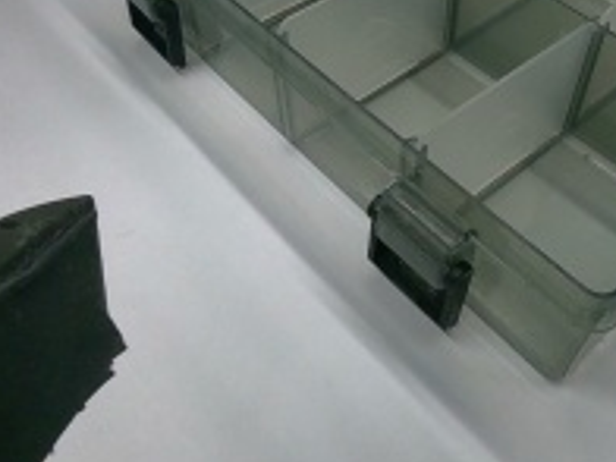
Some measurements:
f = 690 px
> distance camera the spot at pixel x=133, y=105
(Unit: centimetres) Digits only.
21.1
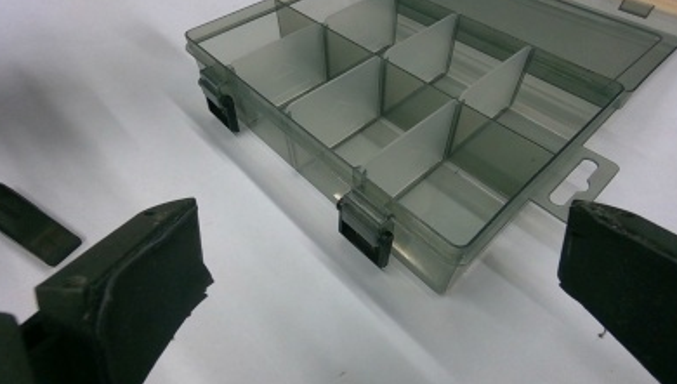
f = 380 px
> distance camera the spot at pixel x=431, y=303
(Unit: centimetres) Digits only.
15.6
